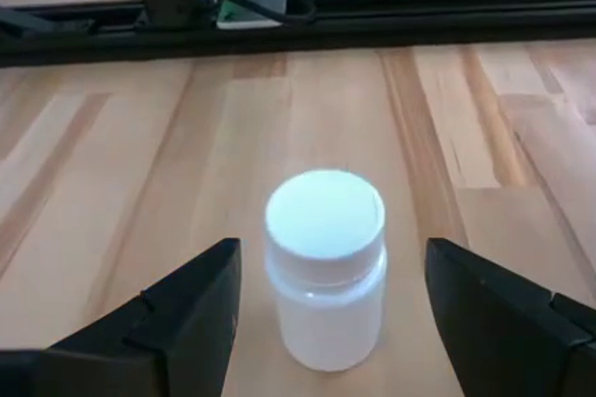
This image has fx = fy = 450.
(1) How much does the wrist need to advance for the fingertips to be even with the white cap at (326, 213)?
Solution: 2.5 cm from the fingertips.
